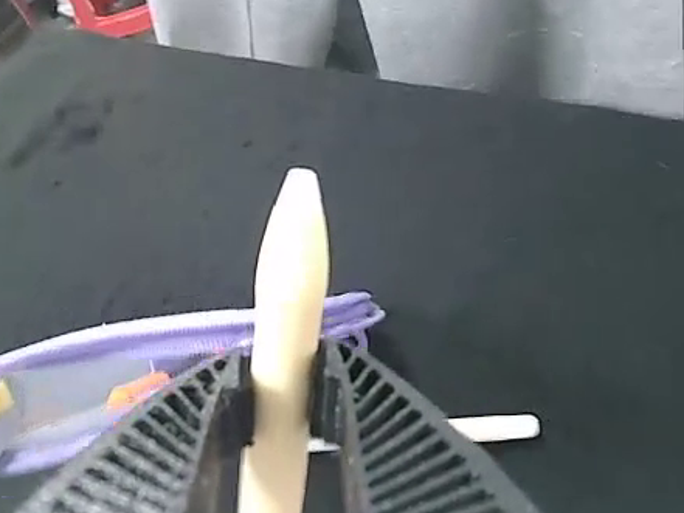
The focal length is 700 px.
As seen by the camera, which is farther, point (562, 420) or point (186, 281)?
point (186, 281)

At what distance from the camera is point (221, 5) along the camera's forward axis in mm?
711

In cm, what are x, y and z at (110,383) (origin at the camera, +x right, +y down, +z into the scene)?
(-8.4, 4.6, 25.3)

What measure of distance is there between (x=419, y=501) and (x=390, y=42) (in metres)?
0.624

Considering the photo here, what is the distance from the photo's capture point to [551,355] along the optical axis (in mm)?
382

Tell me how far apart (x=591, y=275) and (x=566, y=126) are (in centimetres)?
11.1

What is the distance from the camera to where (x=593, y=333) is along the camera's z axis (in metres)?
0.382

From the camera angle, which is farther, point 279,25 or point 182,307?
point 279,25

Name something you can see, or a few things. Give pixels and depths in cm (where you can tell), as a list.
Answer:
- pouch [107,364]
- cream pen [290,248]: 11.8 cm

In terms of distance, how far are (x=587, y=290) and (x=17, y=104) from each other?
0.539m

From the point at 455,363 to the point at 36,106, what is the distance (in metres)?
0.474

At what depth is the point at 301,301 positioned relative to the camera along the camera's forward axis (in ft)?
0.397

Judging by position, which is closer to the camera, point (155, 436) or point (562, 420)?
point (155, 436)

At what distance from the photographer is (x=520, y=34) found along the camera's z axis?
66.4 cm

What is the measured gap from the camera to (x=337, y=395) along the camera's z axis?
0.121 m

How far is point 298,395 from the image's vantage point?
0.130 meters

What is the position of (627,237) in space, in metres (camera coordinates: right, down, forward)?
(0.161, -0.011, 0.405)

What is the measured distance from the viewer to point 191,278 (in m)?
0.483
